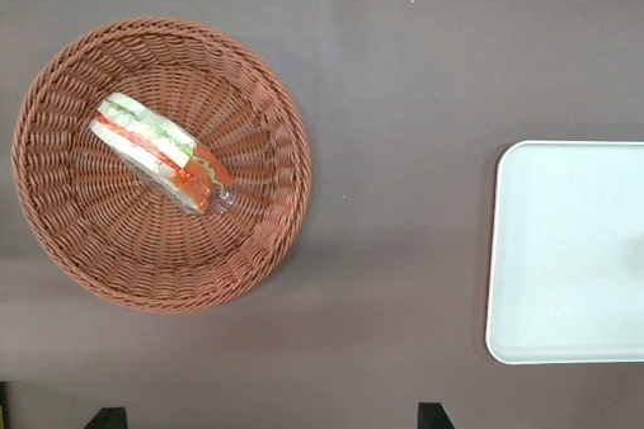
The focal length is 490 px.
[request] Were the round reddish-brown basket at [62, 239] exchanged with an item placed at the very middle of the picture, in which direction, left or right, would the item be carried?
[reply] Left
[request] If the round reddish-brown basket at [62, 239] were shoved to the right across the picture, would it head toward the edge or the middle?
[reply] The middle
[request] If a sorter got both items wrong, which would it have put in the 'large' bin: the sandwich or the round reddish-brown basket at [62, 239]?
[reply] The sandwich
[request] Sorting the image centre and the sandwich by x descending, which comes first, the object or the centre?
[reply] The centre
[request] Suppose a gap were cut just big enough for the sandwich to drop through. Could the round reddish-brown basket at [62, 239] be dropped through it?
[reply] No
